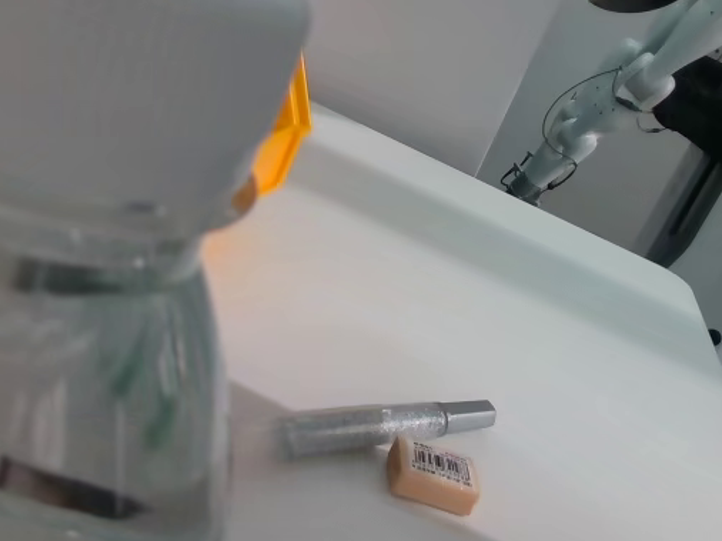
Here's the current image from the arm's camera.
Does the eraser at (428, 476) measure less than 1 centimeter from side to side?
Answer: No
